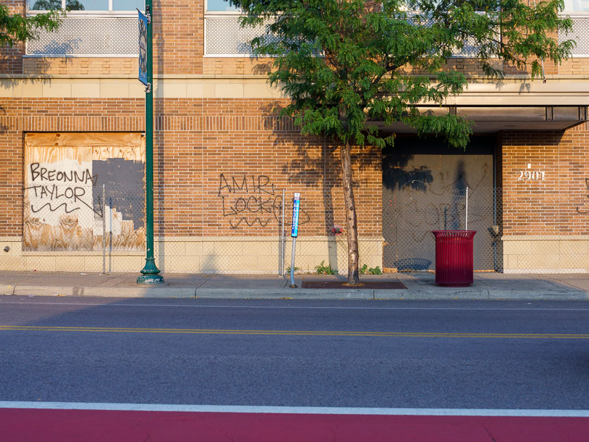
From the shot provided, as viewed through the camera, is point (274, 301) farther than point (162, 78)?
No

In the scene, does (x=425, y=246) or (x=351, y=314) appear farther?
(x=425, y=246)

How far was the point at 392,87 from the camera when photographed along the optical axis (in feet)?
45.1

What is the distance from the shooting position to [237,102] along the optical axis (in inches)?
684

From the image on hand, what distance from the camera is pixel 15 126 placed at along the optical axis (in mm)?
17626

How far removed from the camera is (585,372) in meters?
6.52

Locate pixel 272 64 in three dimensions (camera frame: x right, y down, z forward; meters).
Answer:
(-0.47, -3.41, 16.81)

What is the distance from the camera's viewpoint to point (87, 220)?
17.8 meters

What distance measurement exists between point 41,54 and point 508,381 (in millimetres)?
14584

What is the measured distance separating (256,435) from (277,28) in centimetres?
1129

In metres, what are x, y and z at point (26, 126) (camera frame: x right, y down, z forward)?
(-6.01, -2.14, 17.63)

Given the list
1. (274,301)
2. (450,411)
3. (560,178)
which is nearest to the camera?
(450,411)

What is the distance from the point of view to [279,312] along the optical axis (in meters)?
11.2

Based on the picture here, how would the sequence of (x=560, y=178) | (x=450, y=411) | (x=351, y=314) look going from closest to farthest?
(x=450, y=411), (x=351, y=314), (x=560, y=178)

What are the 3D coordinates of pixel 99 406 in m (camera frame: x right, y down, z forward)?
(-1.37, 1.30, 5.52)

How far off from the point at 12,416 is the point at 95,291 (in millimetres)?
9076

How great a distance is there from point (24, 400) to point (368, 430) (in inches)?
101

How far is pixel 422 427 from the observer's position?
16.1 feet

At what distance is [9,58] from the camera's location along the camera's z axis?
57.9 ft

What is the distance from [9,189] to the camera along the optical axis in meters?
17.7

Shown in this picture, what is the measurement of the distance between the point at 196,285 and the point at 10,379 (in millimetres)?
8305

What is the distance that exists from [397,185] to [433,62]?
4.64 metres

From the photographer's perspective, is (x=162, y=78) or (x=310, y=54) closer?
(x=310, y=54)
